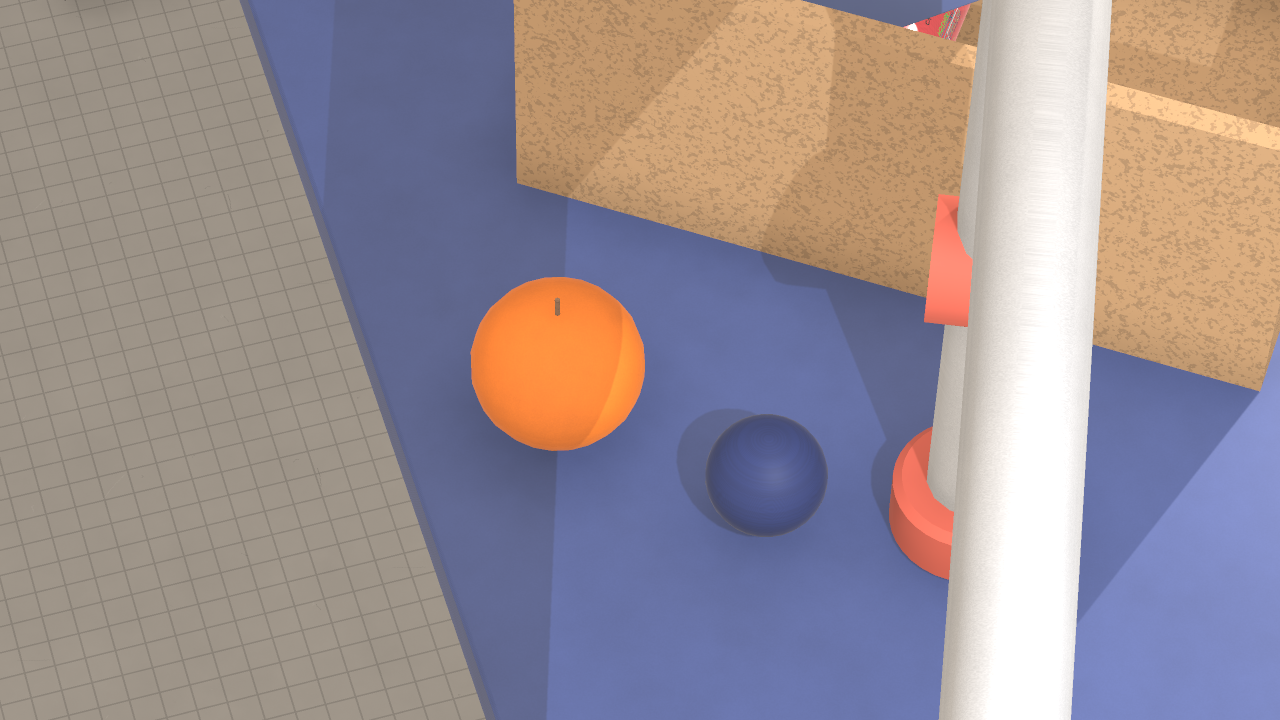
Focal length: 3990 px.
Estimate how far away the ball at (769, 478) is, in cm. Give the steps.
True size ≈ 5.6 cm
Opposite edges: (723, 432), (809, 518)
Size in pixels = sqrt((809 - 723)^2 + (518 - 432)^2) = 122 px
Depth = focal length * true size / size in pixels = 3990 * 5.6 / 122 = 183.1 cm
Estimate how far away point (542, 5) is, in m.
1.876
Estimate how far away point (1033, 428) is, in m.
1.343
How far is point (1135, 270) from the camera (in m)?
1.875
